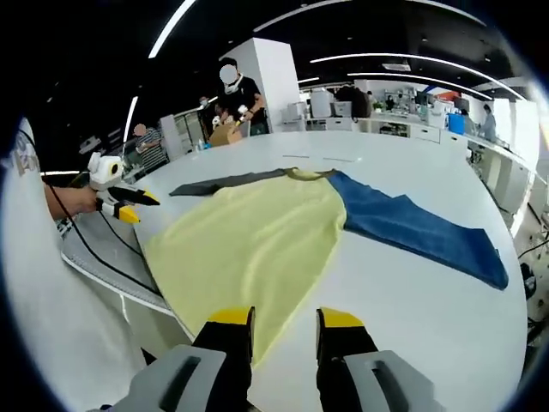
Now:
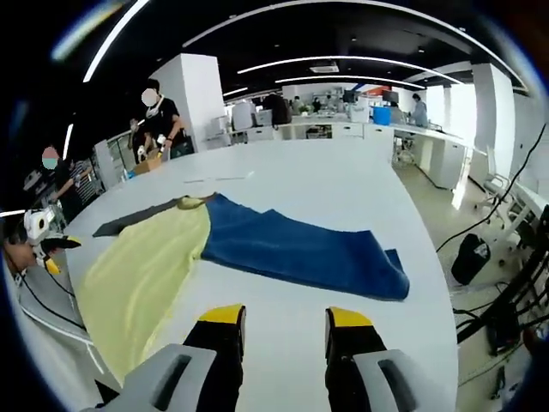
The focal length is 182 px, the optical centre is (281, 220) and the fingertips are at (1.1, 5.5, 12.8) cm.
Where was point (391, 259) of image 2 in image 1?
[498, 256]
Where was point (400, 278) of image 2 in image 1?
[504, 271]
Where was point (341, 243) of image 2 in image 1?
[464, 236]
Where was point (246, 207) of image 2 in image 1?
[374, 188]
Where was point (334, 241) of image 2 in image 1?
[458, 233]
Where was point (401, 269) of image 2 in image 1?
[502, 266]
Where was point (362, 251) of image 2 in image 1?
[479, 245]
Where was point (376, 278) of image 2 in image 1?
[490, 268]
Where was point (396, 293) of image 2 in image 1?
[502, 282]
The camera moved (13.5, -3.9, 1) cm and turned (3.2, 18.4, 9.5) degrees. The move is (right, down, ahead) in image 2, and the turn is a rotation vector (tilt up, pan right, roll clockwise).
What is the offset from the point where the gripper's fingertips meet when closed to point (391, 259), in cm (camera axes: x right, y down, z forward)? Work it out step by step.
Same point in image 1: (498, 256)
Lens distortion: too large to triangulate
Depth by eye ≈ 20.2 cm
Right of the camera ≈ 14.4 cm
Down from the camera ≈ 5.0 cm
Offset = (right, down, depth) - fingertips = (14.4, 5.0, 20.2) - (1.1, 5.5, 12.8) = (13.3, -0.5, 7.4) cm
Between the fingers? no
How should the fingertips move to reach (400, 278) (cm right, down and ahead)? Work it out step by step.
Same point in image 1: (504, 271)
Lens distortion: too large to triangulate
Depth by eye ≈ 16.9 cm
Right of the camera ≈ 13.7 cm
Down from the camera ≈ 6.6 cm
Offset = (right, down, depth) - fingertips = (13.7, 6.6, 16.9) - (1.1, 5.5, 12.8) = (12.6, 1.1, 4.1) cm
Between the fingers? no
